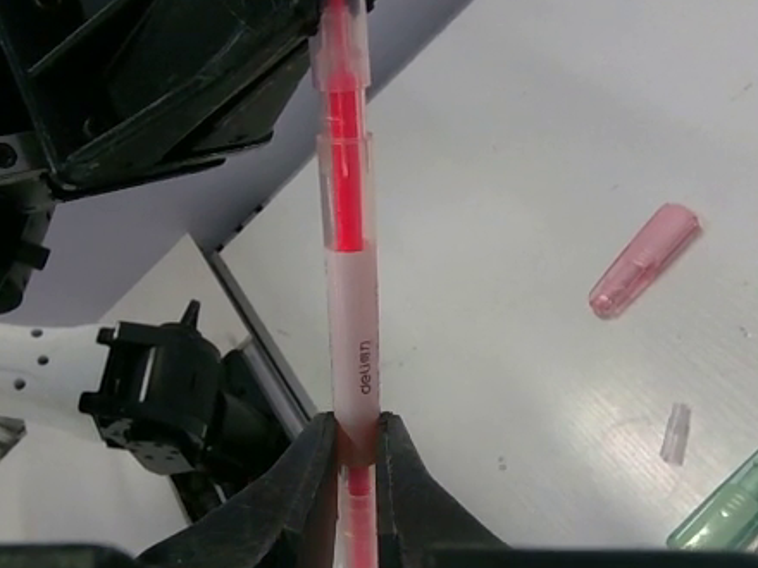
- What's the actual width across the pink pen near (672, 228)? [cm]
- approx. 2.7 cm
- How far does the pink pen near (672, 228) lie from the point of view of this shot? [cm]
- approx. 42.2 cm
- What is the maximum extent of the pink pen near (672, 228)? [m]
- approx. 0.087 m
